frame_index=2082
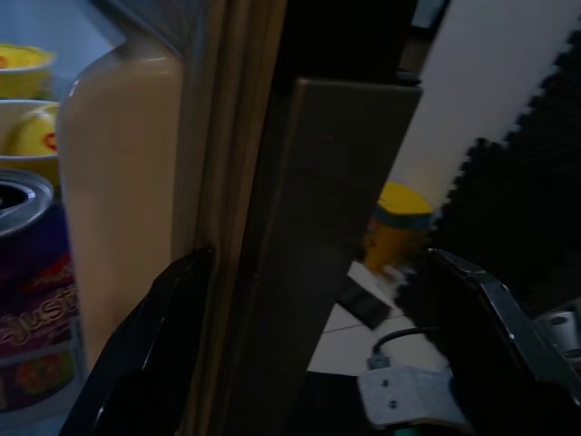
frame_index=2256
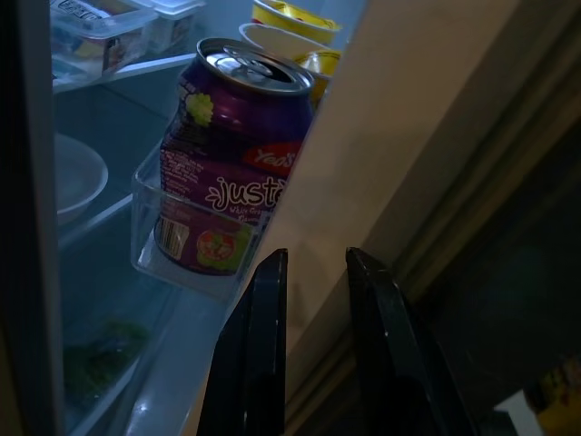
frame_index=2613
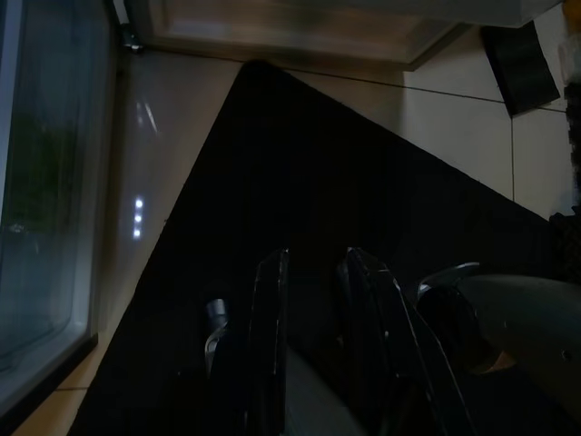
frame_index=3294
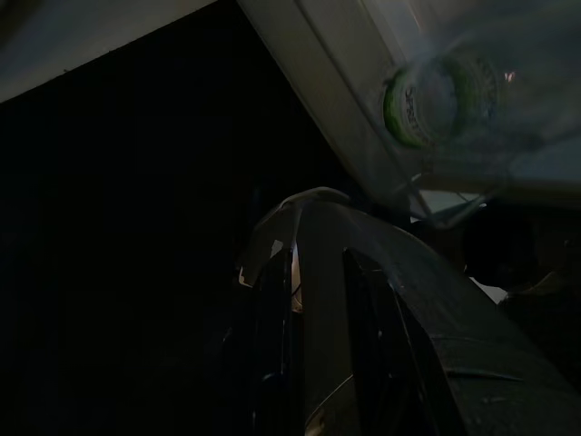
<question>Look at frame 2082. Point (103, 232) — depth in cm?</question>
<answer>It's about 10.4cm away.</answer>
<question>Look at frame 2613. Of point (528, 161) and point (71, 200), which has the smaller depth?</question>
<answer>Pretty sure it's point (71, 200).</answer>
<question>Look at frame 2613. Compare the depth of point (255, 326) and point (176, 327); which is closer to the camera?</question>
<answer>Point (255, 326) is in front.</answer>
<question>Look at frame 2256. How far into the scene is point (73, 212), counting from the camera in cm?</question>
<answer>Its depth is about 36.8cm.</answer>
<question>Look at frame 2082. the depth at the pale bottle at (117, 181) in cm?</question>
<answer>9.8cm, roughly.</answer>
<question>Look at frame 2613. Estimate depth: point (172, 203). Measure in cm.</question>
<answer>That's 62.3cm.</answer>
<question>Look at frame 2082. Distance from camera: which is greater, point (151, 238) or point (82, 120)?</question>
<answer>point (151, 238)</answer>
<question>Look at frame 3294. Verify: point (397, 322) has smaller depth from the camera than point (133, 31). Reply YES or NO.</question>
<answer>YES</answer>
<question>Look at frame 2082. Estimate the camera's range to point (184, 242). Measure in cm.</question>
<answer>About 11.2cm from the camera.</answer>
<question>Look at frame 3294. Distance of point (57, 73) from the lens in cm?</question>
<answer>About 50.8cm.</answer>
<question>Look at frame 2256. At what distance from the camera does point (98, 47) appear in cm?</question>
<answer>It's roughly 30.3cm from the lens.</answer>
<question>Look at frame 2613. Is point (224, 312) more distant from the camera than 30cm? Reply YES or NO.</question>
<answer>YES</answer>
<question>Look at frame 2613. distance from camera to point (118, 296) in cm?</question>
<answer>Estimated at 58.2cm.</answer>
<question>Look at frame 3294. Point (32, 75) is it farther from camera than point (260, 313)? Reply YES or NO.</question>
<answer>YES</answer>
